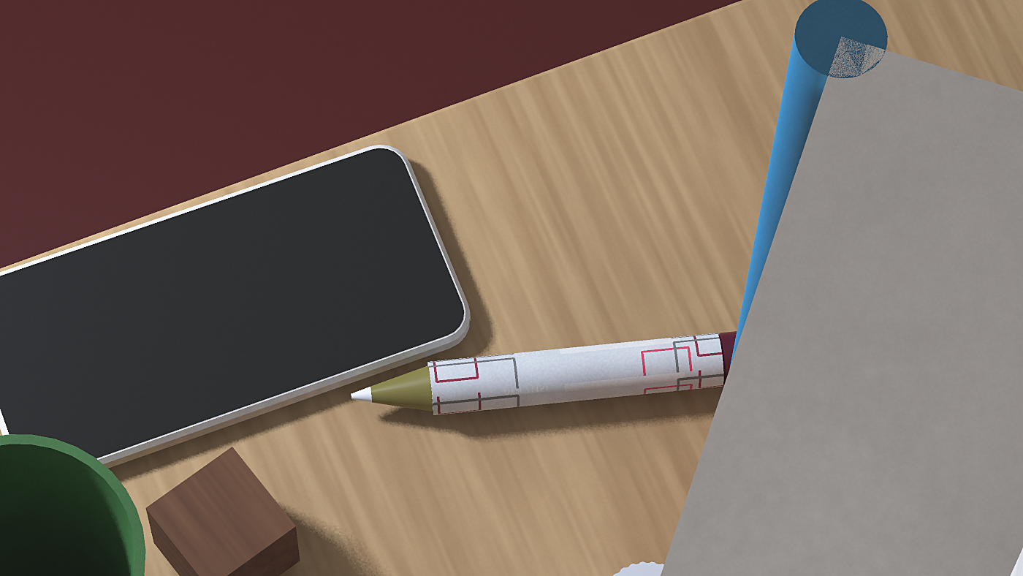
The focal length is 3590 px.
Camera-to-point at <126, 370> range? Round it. 1.15 m.
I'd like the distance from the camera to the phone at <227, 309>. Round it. 1.16 m.
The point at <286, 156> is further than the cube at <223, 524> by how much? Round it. 1.01 m.
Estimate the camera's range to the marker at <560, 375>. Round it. 1.14 m.
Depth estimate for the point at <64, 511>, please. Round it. 1.06 m.
